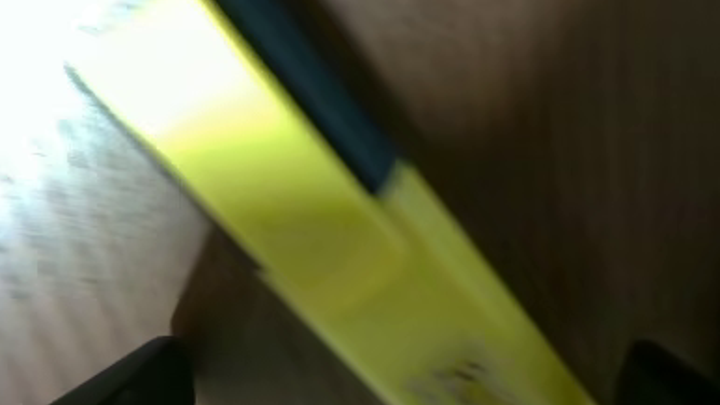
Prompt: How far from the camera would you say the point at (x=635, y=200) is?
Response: approx. 9.3 centimetres

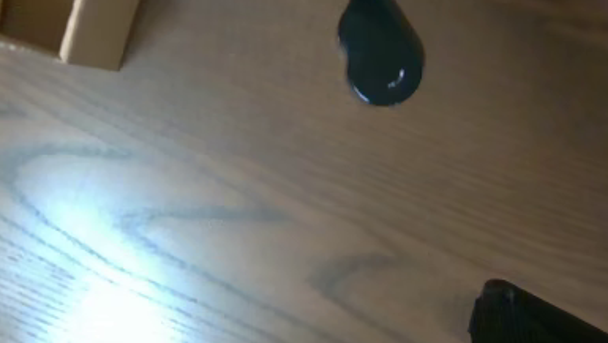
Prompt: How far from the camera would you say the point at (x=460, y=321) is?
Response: approx. 38.2 centimetres

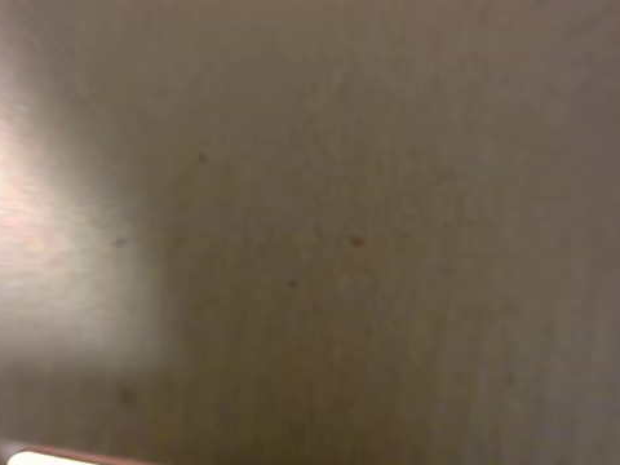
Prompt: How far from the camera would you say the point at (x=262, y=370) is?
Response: approx. 4.7 centimetres

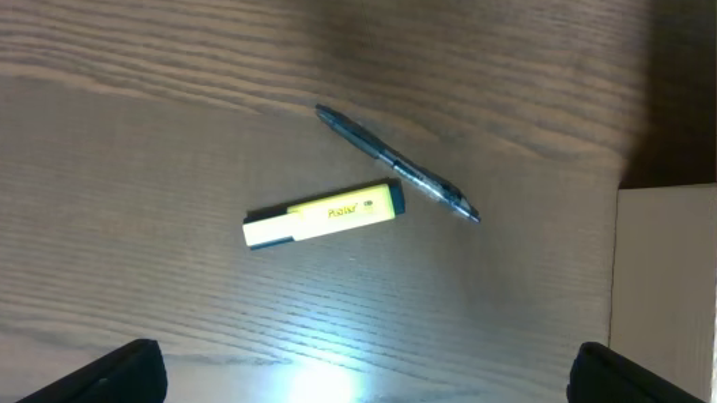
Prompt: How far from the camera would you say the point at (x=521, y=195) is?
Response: approx. 33.0 centimetres

